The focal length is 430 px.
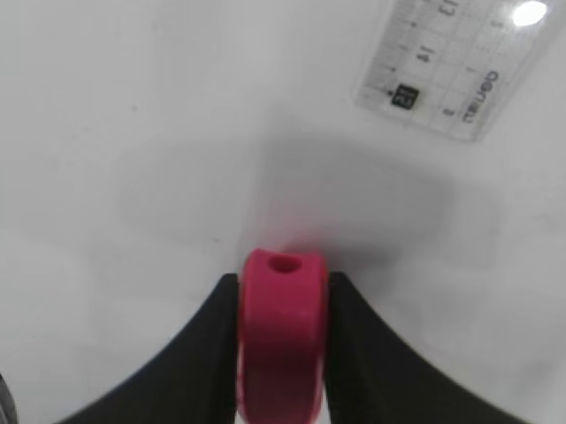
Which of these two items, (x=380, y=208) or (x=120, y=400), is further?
(x=380, y=208)

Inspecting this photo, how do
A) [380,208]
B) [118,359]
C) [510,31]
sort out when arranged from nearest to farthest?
[510,31], [380,208], [118,359]

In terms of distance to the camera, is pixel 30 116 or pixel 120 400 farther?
pixel 30 116

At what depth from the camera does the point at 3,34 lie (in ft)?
0.353

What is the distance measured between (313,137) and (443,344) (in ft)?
0.238

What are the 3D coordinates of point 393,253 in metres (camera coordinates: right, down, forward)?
(0.030, 0.016, 0.118)

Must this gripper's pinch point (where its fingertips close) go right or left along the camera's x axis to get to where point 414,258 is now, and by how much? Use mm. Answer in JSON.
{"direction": "right", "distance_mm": 36}

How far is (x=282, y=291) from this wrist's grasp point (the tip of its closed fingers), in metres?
0.026

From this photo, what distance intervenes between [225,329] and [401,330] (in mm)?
61

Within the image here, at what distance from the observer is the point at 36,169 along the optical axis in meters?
0.121

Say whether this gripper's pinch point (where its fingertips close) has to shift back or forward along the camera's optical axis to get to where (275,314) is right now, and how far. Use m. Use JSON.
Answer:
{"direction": "back", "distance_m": 0.029}

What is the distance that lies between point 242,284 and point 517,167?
2.86 inches

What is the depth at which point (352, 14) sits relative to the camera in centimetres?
9.6

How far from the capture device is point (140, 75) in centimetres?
10.7

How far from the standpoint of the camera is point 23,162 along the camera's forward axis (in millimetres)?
121

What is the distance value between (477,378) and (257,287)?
0.261ft

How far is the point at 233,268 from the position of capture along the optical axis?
12.6 centimetres

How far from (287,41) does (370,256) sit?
60 mm

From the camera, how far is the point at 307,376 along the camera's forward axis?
95 mm

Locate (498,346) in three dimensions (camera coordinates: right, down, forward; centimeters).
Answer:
(6.1, 4.3, 12.5)

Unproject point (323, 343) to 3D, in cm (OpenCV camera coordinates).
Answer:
(0.9, 3.3, 9.7)

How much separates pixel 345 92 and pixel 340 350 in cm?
5.8

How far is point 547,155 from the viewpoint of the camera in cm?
10.4

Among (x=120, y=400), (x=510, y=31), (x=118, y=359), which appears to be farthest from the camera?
(x=118, y=359)

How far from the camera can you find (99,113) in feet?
0.369

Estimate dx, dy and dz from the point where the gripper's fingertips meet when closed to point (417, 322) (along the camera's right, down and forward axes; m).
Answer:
(0.040, 0.011, 0.005)

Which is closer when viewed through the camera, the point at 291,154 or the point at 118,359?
the point at 291,154
